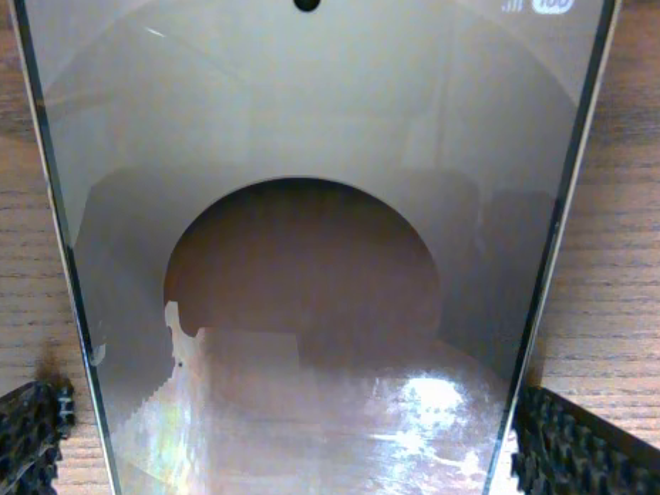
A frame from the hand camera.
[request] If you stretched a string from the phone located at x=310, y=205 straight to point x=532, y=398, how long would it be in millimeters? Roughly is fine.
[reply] Straight line: 59mm.
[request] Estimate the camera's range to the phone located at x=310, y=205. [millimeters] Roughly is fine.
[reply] About 73mm from the camera.
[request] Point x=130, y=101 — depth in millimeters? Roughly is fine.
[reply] Point x=130, y=101 sits about 64mm away.
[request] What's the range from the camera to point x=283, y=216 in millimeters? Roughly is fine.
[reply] I'd estimate 74mm.
